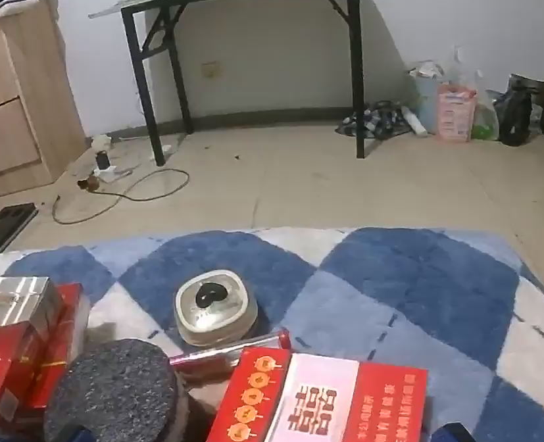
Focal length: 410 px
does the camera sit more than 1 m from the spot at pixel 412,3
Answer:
Yes.
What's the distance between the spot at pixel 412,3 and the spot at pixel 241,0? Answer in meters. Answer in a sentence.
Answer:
Going straight from the spot at pixel 412,3 to the spot at pixel 241,0 covers 0.73 m.
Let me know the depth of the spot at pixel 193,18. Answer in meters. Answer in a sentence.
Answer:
In this image, the depth of the spot at pixel 193,18 is roughly 1.74 m.
